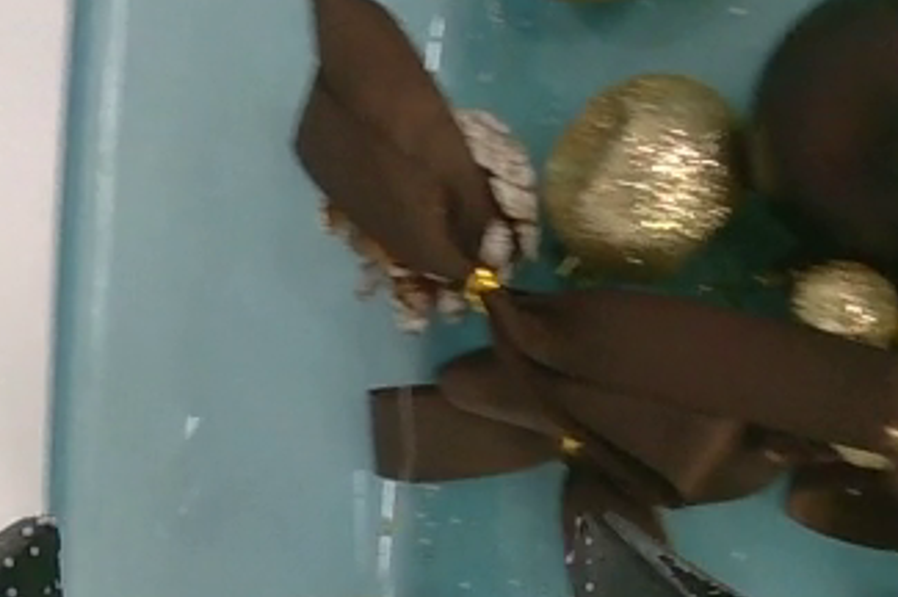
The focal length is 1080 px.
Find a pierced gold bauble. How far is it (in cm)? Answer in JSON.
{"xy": [642, 172], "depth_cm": 18.4}
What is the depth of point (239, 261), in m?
0.214
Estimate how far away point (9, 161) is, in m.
0.330
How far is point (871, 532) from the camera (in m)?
0.181
